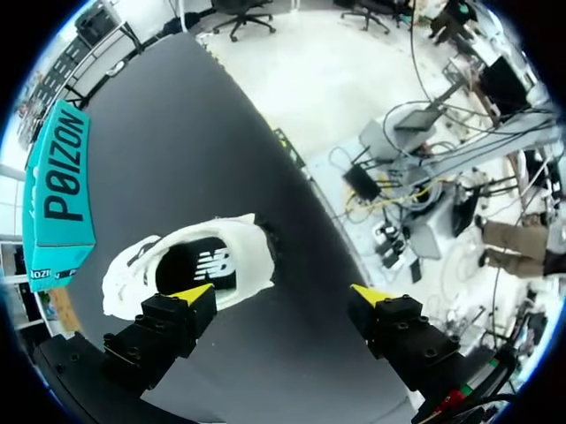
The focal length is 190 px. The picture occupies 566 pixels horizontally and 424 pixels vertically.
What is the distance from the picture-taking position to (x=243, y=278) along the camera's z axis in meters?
0.129

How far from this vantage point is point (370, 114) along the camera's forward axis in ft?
3.510

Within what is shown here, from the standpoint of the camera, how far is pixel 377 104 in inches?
42.56

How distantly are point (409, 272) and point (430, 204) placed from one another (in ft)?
1.562

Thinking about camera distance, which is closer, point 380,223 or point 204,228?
point 204,228

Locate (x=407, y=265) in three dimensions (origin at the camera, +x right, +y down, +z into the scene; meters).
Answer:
(0.705, 0.277, 0.874)

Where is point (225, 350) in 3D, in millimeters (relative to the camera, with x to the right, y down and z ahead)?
(-87, 198, 215)

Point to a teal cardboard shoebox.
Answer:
(62, 185)

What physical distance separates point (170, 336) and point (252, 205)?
194 millimetres

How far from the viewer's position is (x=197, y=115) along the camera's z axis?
0.807 feet

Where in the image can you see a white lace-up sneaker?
(249, 258)

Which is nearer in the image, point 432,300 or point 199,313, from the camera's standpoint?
point 199,313

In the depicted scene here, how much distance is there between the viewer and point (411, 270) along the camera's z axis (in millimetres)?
962

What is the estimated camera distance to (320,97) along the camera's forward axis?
42.22 inches

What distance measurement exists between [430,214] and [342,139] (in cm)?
67.7

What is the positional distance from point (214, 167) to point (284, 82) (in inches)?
48.41

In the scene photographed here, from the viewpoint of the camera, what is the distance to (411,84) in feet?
3.699

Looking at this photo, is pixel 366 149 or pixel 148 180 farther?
pixel 366 149

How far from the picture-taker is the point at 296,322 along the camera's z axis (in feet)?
0.727
